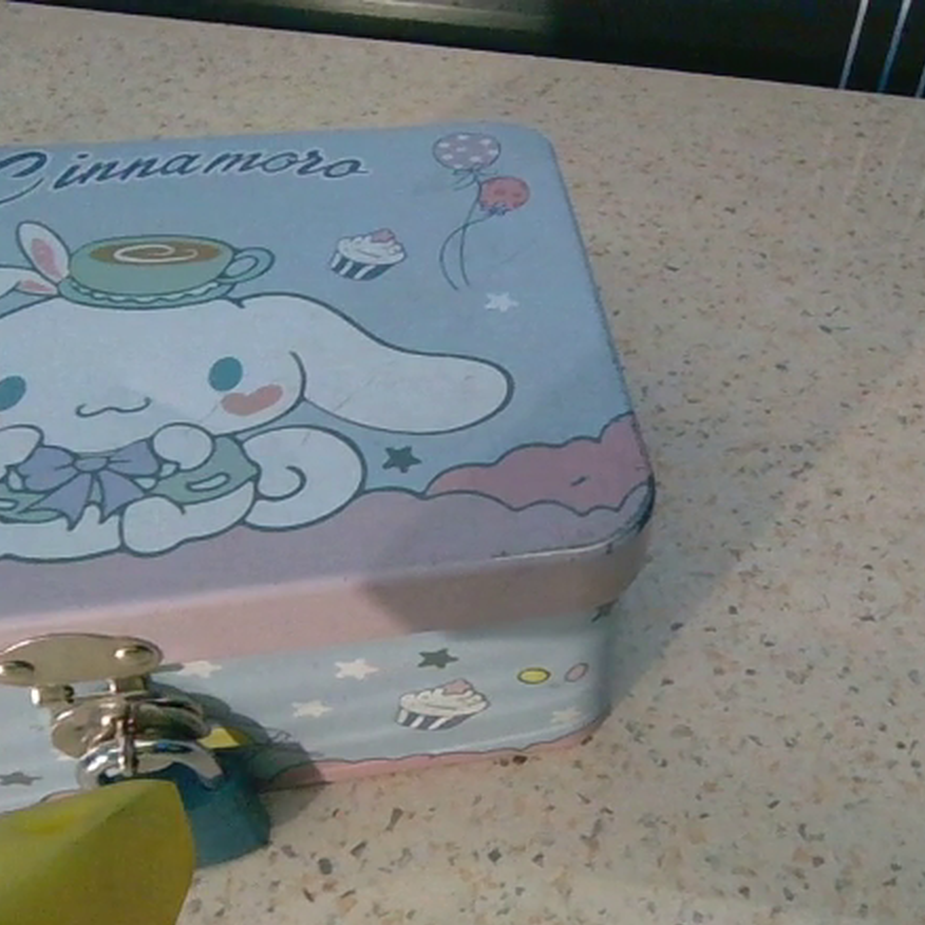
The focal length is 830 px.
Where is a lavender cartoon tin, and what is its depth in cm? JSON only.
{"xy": [269, 406], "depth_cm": 13.5}
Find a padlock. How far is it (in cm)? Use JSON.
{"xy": [127, 729], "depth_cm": 13.1}
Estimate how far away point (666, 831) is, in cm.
16.8
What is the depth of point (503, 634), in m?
0.136
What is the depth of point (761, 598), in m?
0.205
